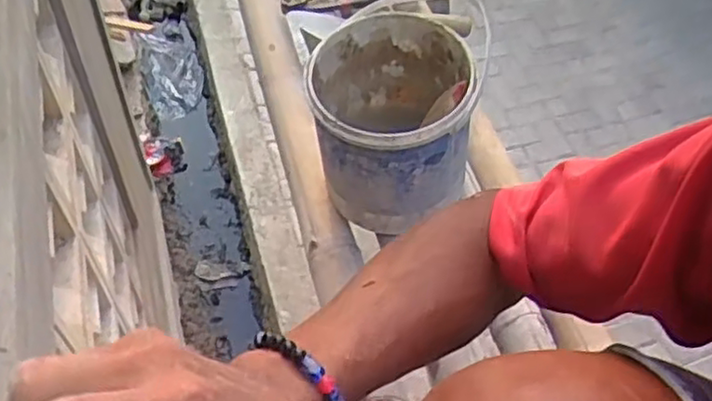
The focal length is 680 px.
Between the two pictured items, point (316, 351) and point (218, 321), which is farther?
point (218, 321)

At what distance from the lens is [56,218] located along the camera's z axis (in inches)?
30.61

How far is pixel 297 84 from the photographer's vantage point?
921 mm

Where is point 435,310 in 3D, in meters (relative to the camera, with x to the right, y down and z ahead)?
(0.044, 0.061, 0.383)

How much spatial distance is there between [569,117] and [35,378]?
2510 millimetres

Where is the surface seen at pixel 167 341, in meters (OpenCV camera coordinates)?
(-0.072, 0.054, 0.263)

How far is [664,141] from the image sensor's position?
359 mm

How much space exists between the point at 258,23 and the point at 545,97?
1.80m

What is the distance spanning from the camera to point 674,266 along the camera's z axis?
1.084 feet

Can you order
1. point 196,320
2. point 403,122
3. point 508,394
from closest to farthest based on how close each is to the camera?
point 508,394
point 403,122
point 196,320

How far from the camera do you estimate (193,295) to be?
8.051ft

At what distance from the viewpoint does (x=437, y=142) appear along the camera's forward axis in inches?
26.10

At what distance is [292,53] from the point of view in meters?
0.94

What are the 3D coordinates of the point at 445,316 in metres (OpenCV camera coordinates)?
(0.051, 0.065, 0.387)

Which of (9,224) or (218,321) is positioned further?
(218,321)

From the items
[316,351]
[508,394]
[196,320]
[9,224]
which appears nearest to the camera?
[508,394]

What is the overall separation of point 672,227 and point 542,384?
9.6 centimetres

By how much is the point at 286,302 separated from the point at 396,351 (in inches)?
73.67

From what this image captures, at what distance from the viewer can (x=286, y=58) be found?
3.089 feet

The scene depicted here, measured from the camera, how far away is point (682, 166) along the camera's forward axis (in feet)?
1.07

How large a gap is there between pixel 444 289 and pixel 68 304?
53.7 cm

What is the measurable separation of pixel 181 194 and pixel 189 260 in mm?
299

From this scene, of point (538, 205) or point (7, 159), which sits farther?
point (7, 159)
